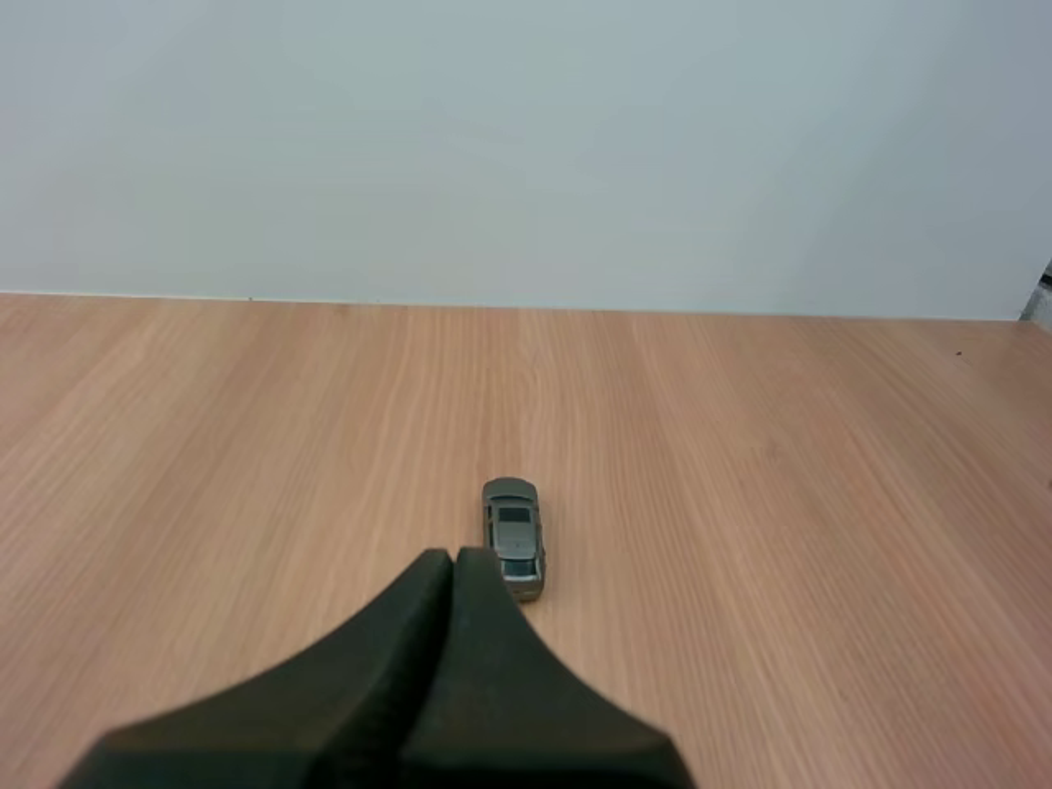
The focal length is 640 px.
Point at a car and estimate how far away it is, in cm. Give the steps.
Position in the image: (513, 530)
Endpoints: (484, 543), (541, 536)
Size in the image = sqrt((541 - 484)^2 + (543 - 536)^2) = 57 px
Real size: about 2.4 cm
Depth = focal length * real size / size in the image = 640 * 2.4 / 57 = 26.9 cm
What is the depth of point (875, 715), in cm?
23.5
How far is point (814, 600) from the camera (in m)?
0.276
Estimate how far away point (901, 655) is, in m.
0.256
